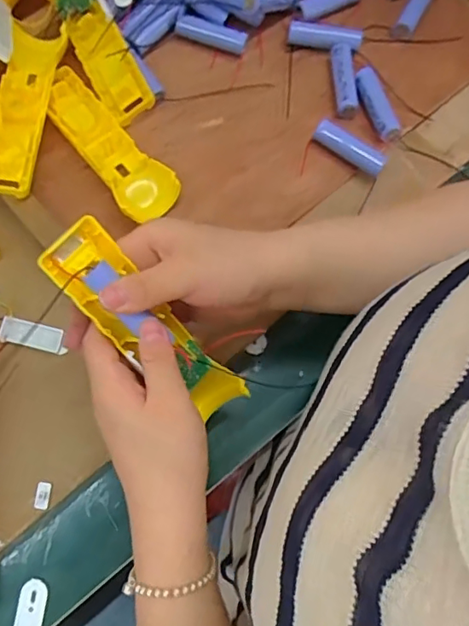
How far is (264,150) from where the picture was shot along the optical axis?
502 mm

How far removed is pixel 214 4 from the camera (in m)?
0.509

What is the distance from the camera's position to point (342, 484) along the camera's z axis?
0.244m

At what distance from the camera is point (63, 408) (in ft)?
1.390

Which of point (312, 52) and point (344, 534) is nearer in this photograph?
point (344, 534)

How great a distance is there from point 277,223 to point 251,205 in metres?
0.027

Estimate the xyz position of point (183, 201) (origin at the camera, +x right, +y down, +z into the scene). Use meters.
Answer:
(-0.044, -0.093, 0.472)

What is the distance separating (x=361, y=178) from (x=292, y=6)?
0.582ft

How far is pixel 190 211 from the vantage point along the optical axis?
47.4 centimetres

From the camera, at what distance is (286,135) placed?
508 millimetres

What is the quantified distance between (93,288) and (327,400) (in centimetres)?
14.8

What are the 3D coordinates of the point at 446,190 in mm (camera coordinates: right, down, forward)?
(151, -87, 420)

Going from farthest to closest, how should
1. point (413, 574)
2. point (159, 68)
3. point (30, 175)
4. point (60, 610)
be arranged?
point (159, 68) > point (30, 175) > point (60, 610) > point (413, 574)

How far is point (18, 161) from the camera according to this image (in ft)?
1.439

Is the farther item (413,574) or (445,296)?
(445,296)

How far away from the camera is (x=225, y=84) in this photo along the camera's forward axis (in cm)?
51.7

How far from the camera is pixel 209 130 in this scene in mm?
501

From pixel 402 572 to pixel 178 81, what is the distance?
0.444m

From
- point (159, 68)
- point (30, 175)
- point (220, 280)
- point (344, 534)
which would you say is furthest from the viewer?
point (159, 68)

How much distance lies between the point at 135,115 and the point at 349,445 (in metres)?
0.355

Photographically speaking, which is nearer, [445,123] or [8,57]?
[8,57]

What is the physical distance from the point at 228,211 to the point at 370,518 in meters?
0.314

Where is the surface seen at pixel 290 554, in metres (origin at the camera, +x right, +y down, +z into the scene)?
(0.026, 0.112, 0.248)
